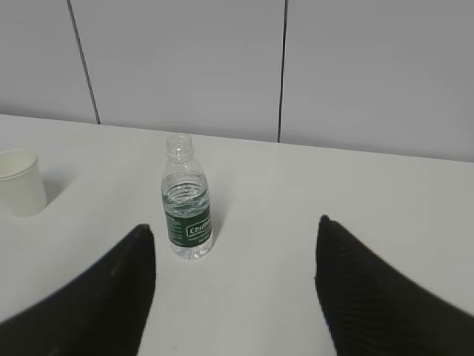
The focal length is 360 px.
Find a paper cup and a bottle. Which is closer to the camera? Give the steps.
Paper cup: at (22, 188), depth ≈ 54.0 cm
Bottle: at (185, 190), depth ≈ 44.2 cm
Depths: 44.2 < 54.0
Closer: bottle
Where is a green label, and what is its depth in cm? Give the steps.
Position in the image: (188, 231)
Edge pixels: (168, 231), (210, 225)
Size in pixels = √((210 - 168)² + (231 - 225)²) = 42 px
Actual size ≈ 5.6 cm
Distance from the camera = focal length × actual size / size in pixels = 360 × 5.6 / 42 = 48.0 cm
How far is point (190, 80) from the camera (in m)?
0.72
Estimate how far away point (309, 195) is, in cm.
60.0
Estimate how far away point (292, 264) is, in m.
0.49
